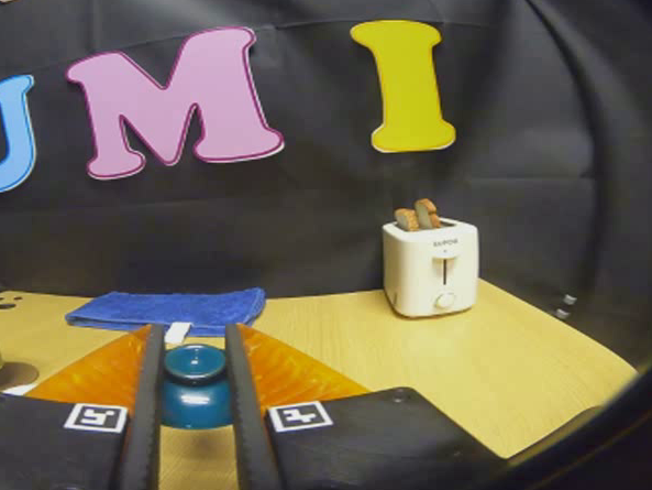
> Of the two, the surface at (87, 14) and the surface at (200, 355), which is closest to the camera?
surface at (200, 355)
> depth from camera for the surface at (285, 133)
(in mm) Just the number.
497
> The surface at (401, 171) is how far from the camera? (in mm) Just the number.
542
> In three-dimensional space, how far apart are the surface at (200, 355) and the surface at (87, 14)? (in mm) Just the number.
669
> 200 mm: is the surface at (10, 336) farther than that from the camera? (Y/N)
Y
